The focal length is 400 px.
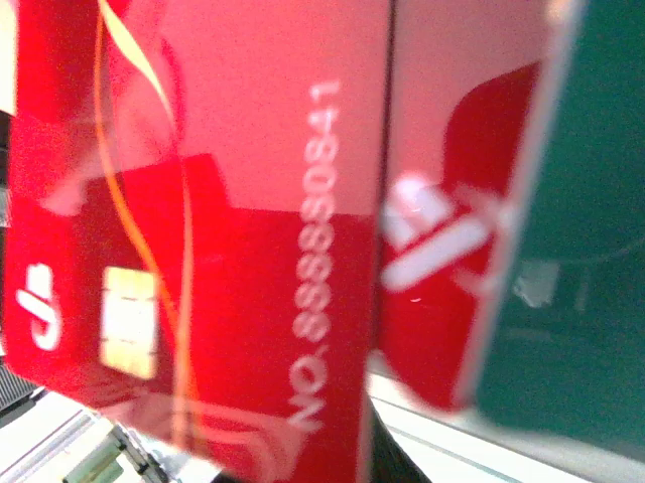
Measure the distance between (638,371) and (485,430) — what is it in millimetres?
44

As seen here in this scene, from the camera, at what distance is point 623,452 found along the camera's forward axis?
0.080 metres

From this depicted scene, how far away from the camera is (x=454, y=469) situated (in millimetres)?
120

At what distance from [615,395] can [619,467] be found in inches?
0.81

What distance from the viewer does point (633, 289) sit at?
0.063m

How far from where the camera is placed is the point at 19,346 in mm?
104

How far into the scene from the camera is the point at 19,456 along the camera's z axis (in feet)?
1.973

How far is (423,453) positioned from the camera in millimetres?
126

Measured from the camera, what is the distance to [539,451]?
9.4cm

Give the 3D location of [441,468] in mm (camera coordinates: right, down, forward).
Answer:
(38, 72, 123)

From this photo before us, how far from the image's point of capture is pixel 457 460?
0.117 meters

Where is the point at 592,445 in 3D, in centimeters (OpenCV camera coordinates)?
(5.9, 4.4, 8.4)

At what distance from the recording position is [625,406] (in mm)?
75

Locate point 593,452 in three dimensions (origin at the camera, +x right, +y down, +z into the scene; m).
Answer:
(0.059, 0.046, 0.085)
